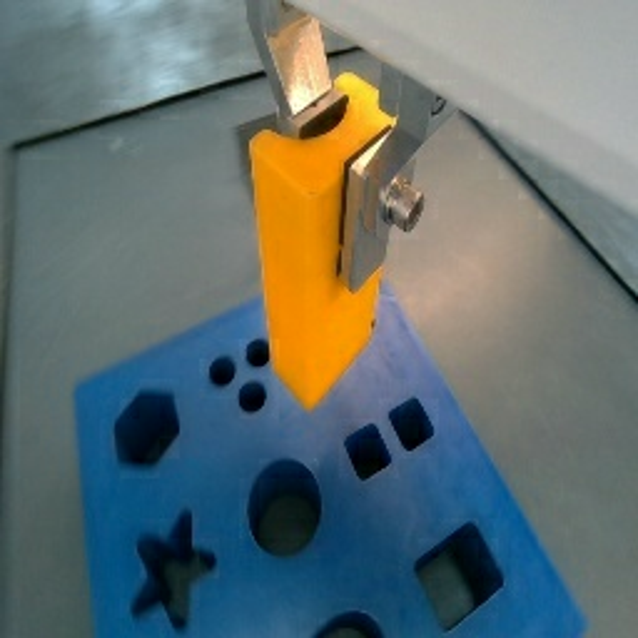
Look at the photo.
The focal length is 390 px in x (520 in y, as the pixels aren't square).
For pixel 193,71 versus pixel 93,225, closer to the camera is pixel 93,225.
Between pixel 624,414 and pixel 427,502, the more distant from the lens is pixel 624,414.
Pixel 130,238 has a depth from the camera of 0.399 m.
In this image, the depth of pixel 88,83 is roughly 0.510 m.
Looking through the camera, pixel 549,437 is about 0.298 m away.
